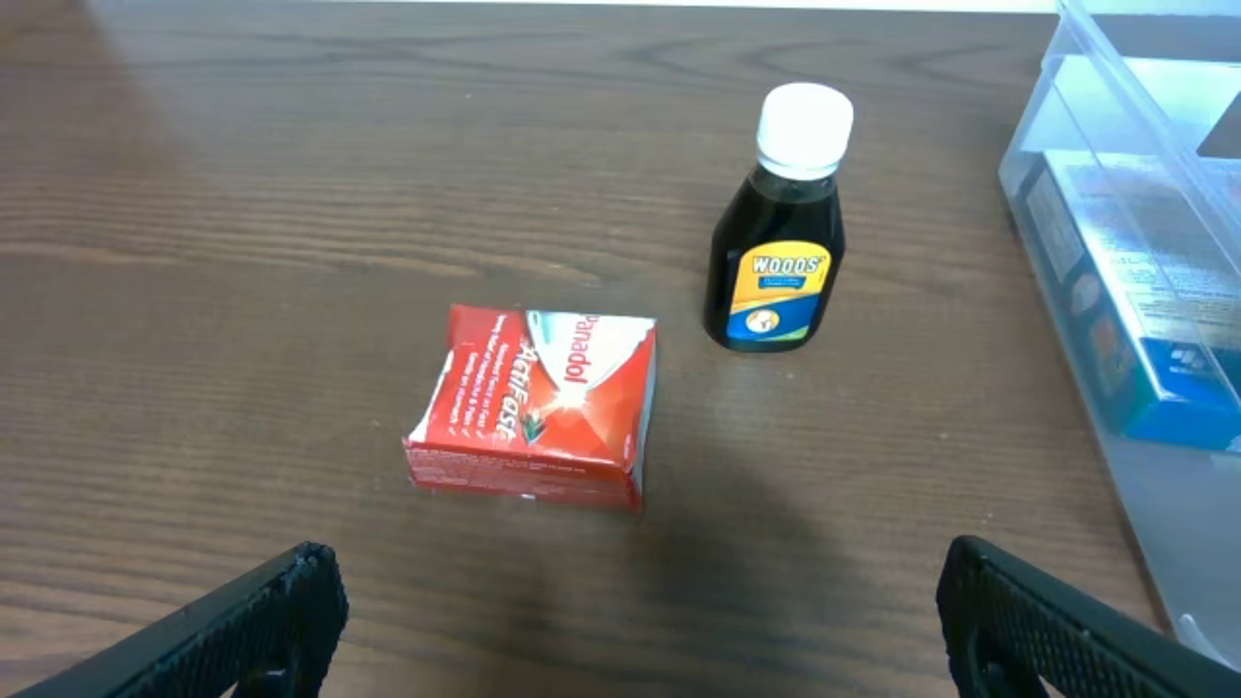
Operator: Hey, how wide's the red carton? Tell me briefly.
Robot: A grasp on the red carton requires a jaw opening of about 3.1 inches.
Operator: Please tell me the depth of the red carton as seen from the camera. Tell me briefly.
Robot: The camera is separated from the red carton by 8.6 inches.
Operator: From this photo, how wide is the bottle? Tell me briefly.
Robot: The real-world width of the bottle is close to 1.7 inches.
